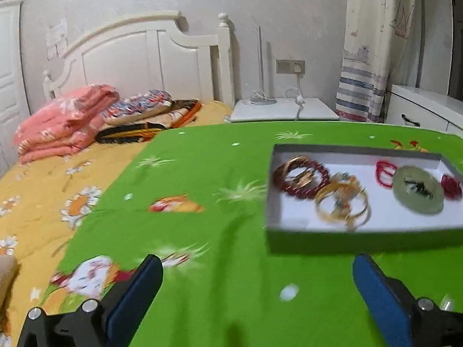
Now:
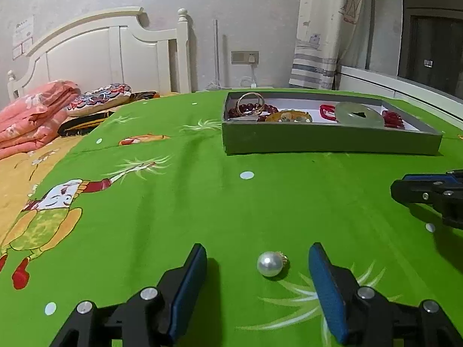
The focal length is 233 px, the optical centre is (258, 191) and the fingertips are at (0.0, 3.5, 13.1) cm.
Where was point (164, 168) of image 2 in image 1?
[199, 268]
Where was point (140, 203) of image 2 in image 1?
[174, 323]
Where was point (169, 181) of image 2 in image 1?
[204, 296]
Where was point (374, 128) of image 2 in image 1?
[434, 225]
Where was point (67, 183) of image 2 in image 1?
[96, 260]
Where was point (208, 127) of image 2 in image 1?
[249, 197]
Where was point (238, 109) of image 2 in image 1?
[285, 170]
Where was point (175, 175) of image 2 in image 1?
[210, 285]
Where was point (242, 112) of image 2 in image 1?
[289, 172]
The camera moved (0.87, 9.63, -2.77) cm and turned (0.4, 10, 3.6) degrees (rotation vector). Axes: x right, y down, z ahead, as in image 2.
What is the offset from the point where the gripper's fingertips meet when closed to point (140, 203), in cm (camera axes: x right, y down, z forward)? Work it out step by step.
In image 1: (174, 323)
Lens distortion: too large to triangulate
Estimated depth ~ 16.5 cm
Right of the camera ~ -9.2 cm
Down from the camera ~ 0.9 cm
From the fingertips = (right, down, depth) - fingertips = (-9.2, 0.9, 16.5) - (0.0, 3.5, 13.1) = (-9.2, -2.6, 3.4) cm
Between the fingers? no
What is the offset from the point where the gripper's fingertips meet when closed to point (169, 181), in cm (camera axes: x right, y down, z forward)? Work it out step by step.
In image 1: (204, 296)
Lens distortion: too large to triangulate
Estimated depth ~ 19.1 cm
Right of the camera ~ -7.7 cm
Down from the camera ~ -0.9 cm
From the fingertips = (right, down, depth) - fingertips = (-7.7, -0.9, 19.1) - (0.0, 3.5, 13.1) = (-7.7, -4.4, 6.0) cm
Between the fingers? no
